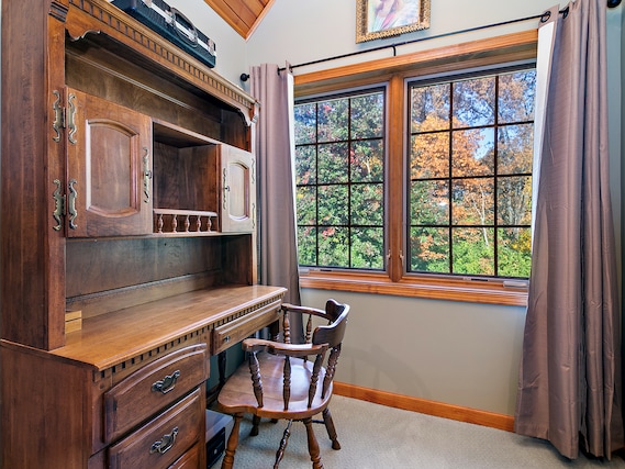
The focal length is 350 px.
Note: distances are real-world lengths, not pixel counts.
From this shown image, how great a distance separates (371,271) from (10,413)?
1.93 metres

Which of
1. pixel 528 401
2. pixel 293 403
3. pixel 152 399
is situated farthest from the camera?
pixel 528 401

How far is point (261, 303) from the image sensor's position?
1843 mm

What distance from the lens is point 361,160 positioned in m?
2.44

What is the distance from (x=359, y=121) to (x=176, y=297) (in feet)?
5.43

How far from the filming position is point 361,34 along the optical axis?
87.6 inches

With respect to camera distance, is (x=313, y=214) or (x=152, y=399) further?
(x=313, y=214)

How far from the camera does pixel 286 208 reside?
238cm

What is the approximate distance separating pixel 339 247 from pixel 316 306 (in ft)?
1.48

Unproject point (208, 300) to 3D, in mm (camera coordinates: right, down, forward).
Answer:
(-532, 336, 1773)

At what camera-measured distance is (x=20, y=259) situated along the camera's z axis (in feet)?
3.64

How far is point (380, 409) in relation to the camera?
2228 mm

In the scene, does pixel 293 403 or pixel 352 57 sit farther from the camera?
pixel 352 57

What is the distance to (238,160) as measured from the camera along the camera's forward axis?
1.92m

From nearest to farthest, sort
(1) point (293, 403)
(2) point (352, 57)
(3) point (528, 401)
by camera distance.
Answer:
(1) point (293, 403) < (3) point (528, 401) < (2) point (352, 57)

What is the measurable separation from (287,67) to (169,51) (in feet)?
3.34

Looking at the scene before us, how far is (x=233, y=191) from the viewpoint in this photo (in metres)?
1.90

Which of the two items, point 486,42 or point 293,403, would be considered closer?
point 293,403

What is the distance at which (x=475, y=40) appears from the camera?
6.58ft

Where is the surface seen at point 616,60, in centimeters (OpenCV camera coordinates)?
(156, -89, 180)

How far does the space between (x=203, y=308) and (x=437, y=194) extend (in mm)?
1581

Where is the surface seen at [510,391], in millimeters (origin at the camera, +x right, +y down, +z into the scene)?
(1138, 904, 2017)

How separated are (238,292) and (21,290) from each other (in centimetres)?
100
